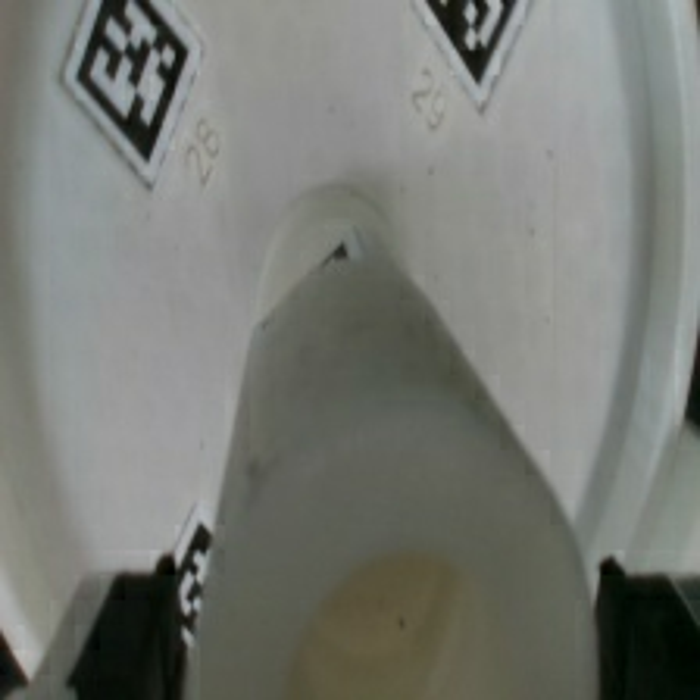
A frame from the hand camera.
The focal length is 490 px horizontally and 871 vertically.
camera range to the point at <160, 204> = 0.127m
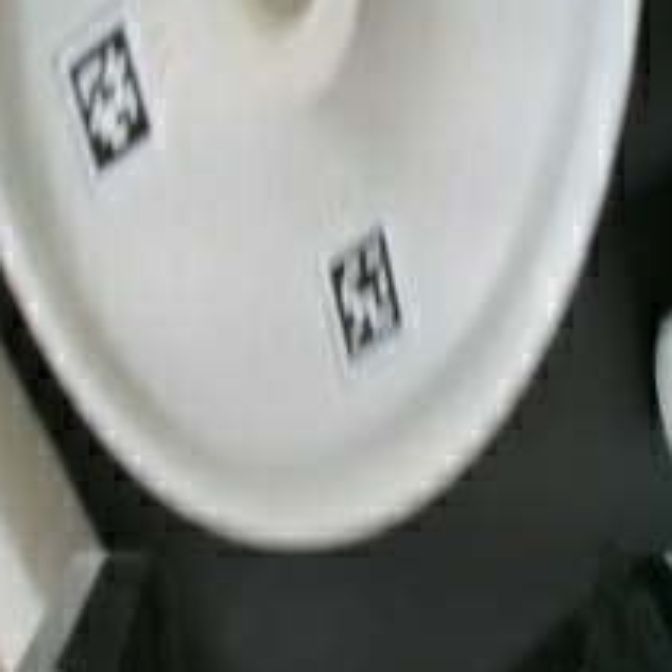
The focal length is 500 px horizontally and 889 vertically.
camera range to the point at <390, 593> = 0.189m
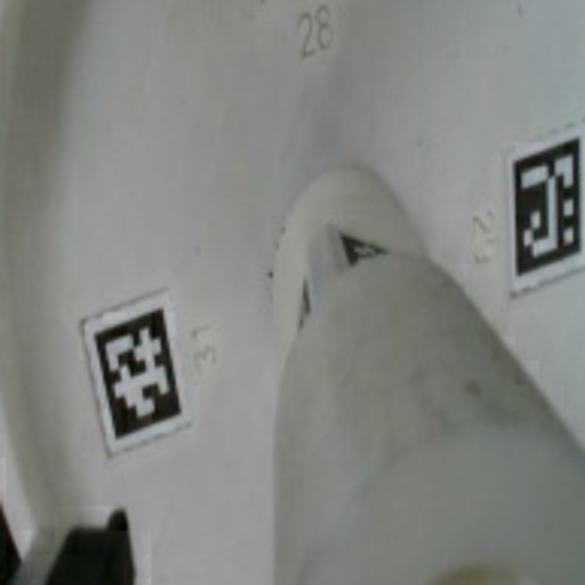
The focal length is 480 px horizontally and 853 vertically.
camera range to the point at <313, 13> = 0.128m
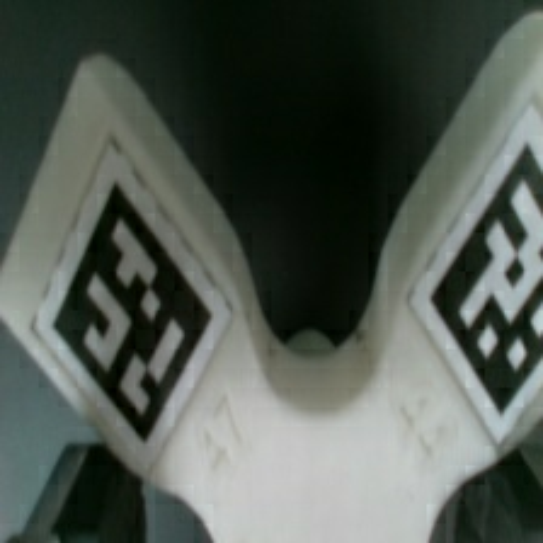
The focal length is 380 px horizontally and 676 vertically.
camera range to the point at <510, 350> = 0.067m
